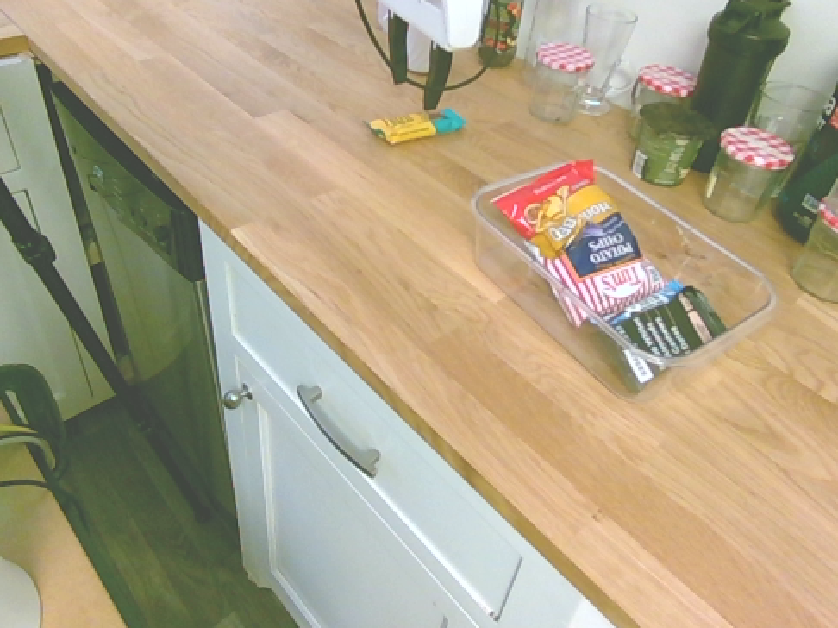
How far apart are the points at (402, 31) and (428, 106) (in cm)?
10.8
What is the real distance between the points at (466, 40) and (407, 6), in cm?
10.7
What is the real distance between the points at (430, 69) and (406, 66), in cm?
9.6
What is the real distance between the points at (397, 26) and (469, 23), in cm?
14.9
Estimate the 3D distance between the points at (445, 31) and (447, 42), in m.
0.011
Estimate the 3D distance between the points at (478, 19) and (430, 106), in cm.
13.7
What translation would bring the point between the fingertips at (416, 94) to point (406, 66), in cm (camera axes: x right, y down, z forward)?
-1.4, -4.1, 1.7
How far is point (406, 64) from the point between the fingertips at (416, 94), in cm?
4.7
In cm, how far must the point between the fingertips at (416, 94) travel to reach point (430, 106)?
4.8
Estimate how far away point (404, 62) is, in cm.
89.5
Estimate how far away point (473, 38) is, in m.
0.754
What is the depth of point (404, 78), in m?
0.909
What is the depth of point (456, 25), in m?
0.734
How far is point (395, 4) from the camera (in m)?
0.834
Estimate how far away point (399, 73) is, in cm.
90.1
